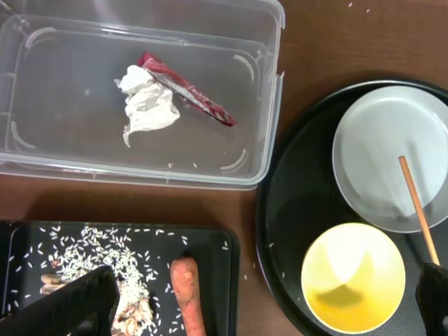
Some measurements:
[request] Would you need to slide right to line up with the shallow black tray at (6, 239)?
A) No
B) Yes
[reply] A) No
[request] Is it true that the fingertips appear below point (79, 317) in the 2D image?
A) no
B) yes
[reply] A) no
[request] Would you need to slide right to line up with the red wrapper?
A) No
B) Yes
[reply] A) No
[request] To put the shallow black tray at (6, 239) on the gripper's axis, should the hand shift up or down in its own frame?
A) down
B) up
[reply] A) down
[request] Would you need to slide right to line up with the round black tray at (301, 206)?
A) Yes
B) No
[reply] A) Yes
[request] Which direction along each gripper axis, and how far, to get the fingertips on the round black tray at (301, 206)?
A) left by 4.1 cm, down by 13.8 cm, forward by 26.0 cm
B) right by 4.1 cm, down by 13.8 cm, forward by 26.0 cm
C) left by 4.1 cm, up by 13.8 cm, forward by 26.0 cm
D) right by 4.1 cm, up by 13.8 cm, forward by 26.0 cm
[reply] B) right by 4.1 cm, down by 13.8 cm, forward by 26.0 cm
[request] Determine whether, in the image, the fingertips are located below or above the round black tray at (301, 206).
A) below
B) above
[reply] A) below
